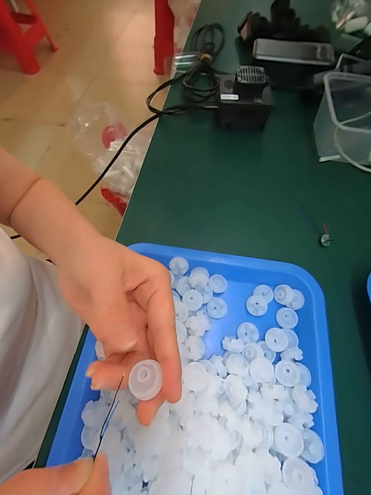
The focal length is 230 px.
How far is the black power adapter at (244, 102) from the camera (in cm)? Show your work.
Opposite edges: (244, 65), (244, 130)
Actual size ≈ 9.8 cm
Size in the image = 130 - 65 = 65 px
Distance from the camera = focal length × actual size / size in the image = 230 × 9.8 / 65 = 34.7 cm
